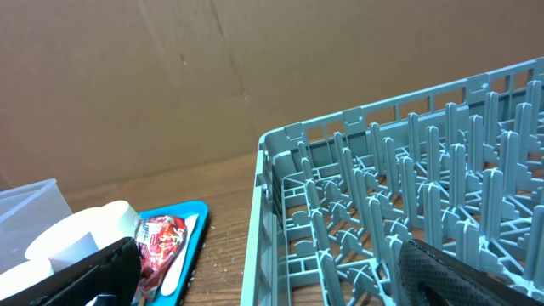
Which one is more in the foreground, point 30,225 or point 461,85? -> point 461,85
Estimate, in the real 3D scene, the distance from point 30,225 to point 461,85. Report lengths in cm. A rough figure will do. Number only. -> 77
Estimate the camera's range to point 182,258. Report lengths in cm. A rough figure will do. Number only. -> 37
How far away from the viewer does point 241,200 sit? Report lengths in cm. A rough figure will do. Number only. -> 49
